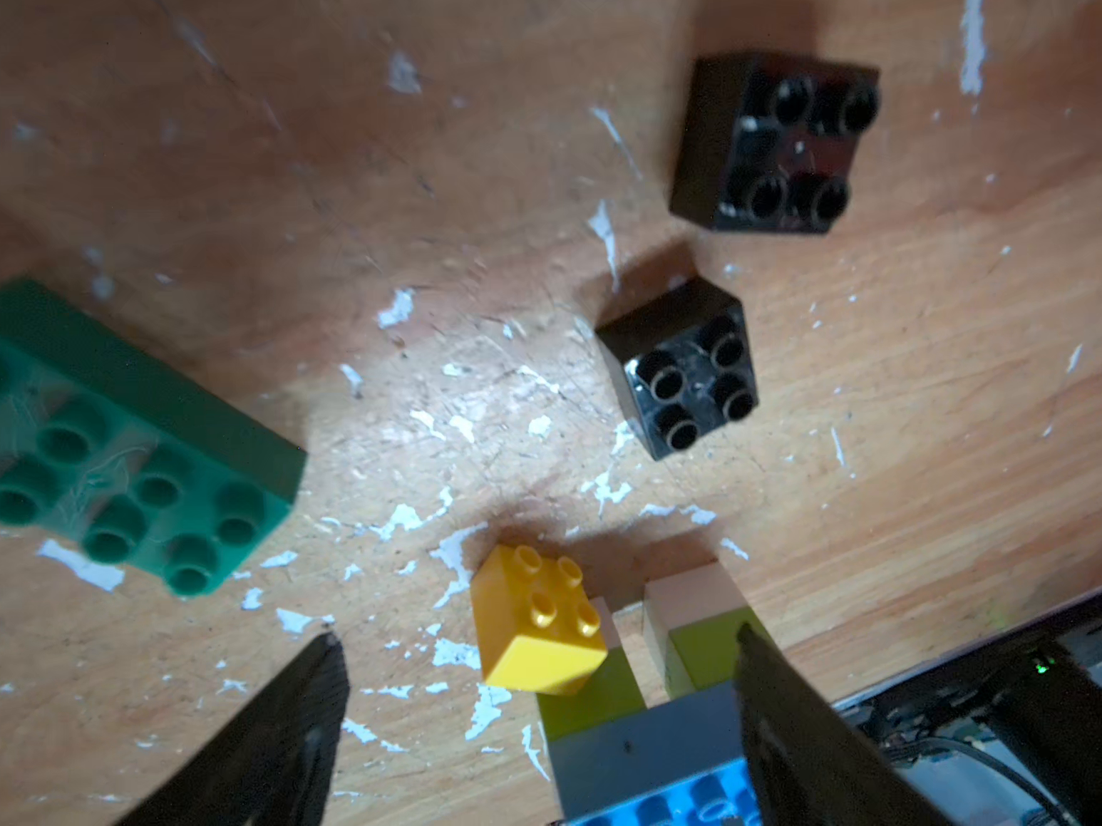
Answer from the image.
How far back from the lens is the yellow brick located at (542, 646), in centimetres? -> 13
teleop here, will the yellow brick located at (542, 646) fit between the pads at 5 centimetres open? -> Yep
